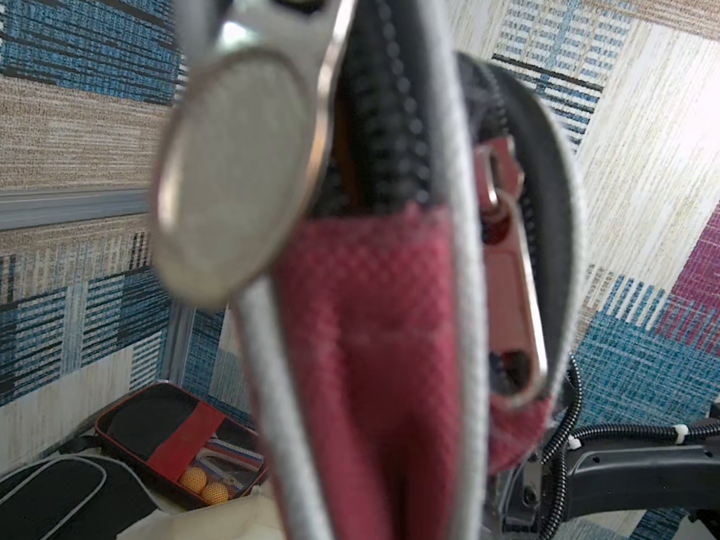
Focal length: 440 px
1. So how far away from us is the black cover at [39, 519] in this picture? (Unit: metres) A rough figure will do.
About 0.53m from the camera.
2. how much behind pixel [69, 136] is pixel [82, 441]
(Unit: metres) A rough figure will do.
Pixel [82, 441] is farther by 0.12m.
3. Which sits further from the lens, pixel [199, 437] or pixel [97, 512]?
Pixel [199, 437], I'd say.
